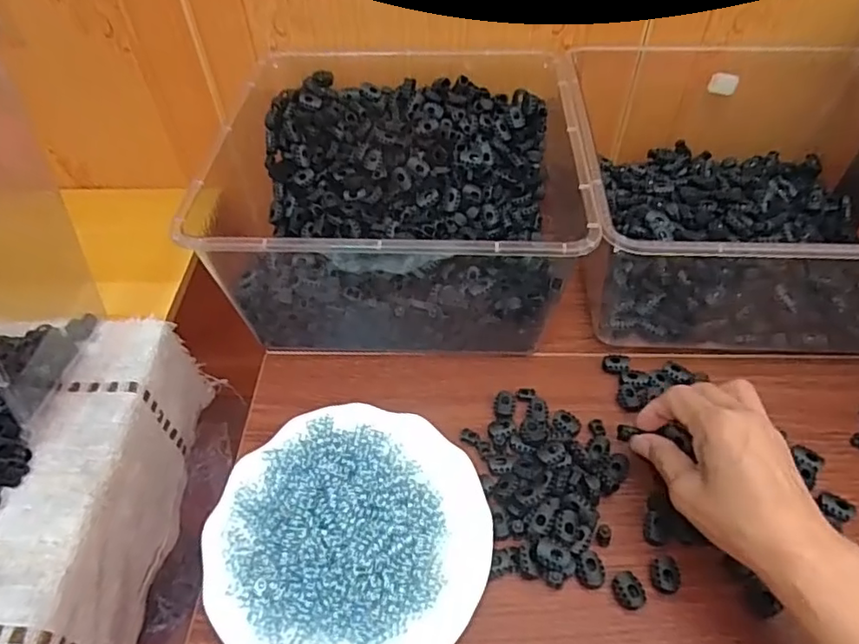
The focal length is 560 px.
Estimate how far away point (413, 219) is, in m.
0.450
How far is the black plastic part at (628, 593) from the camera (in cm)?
36.7
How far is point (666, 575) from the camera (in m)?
0.367
